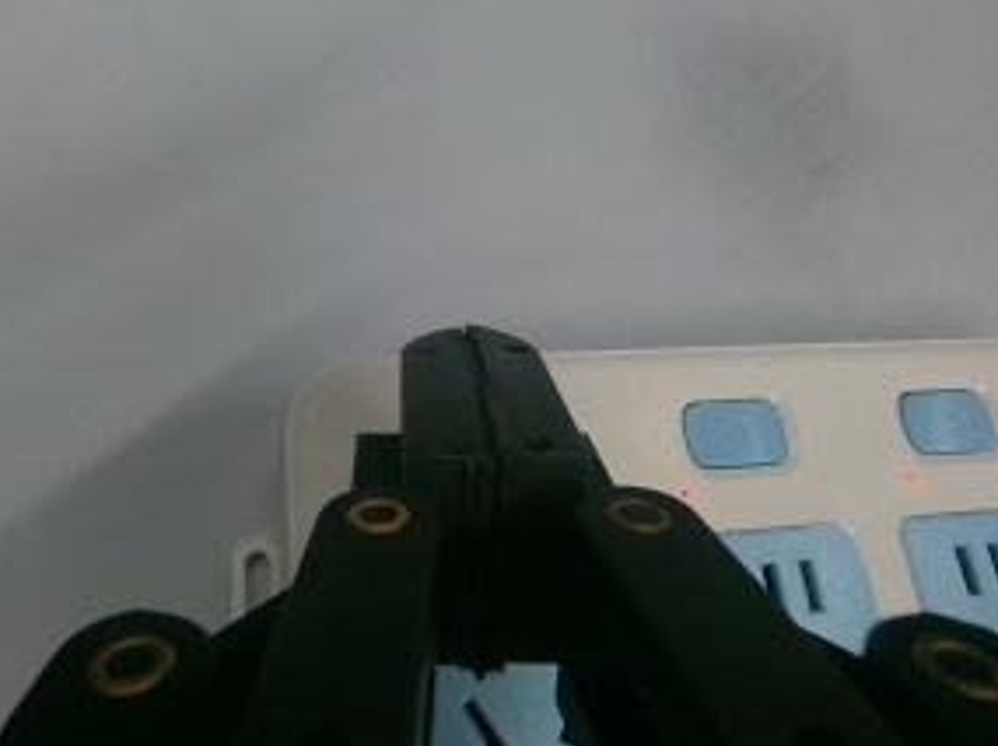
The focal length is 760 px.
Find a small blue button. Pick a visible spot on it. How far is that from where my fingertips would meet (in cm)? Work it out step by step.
Where the fingertips would meet: at (461, 387), depth ≈ 11.2 cm
Small blue button: at (733, 429), depth ≈ 12.5 cm
Forward = object depth - fingertip depth = 12.5 - 11.2 = 1.3 cm
Right of the fingertips ≈ 4.6 cm
Down from the fingertips ≈ 0.8 cm
Straight-line distance = √(forward² + right² + down²) = √(1.3² + 4.6² + 0.8²) = 4.8 cm
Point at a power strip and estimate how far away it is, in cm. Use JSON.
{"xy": [905, 474], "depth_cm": 12.8}
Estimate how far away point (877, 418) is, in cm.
13.0
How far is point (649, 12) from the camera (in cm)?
19.3
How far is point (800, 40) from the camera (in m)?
0.198
